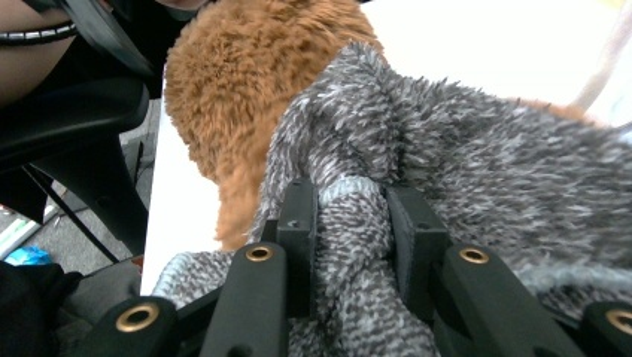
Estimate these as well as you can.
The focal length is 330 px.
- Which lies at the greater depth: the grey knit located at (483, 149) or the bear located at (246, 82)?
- The more distant is the bear.
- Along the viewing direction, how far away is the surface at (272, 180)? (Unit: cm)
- The depth is 11.7 centimetres.
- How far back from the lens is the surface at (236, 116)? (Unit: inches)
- I'd say 6.5 inches.
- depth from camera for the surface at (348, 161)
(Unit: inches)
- The depth is 3.9 inches.
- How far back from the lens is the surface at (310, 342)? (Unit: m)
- 0.077 metres from the camera.
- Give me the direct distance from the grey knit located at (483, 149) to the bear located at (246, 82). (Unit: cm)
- Around 11.4 centimetres, point to point.
